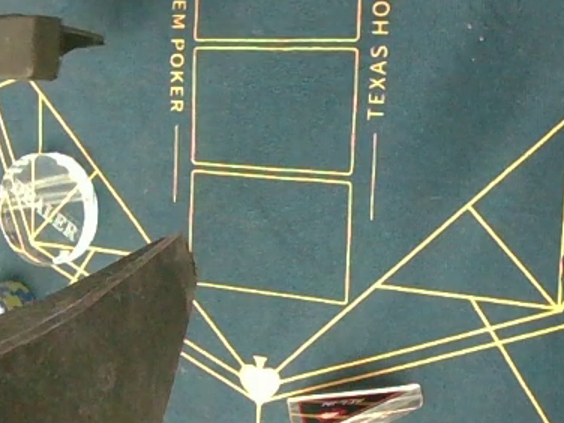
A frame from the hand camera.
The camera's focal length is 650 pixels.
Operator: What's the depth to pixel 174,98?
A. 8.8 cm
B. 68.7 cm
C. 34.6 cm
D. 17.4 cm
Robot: C.
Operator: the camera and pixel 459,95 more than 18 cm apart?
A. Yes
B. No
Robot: A.
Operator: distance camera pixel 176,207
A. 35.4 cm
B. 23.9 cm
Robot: A.
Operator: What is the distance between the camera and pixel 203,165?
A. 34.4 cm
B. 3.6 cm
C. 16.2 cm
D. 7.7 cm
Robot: A.
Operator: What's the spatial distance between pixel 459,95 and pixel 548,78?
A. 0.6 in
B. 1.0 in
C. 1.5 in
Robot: C.
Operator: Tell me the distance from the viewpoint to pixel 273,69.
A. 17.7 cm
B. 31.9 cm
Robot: B.
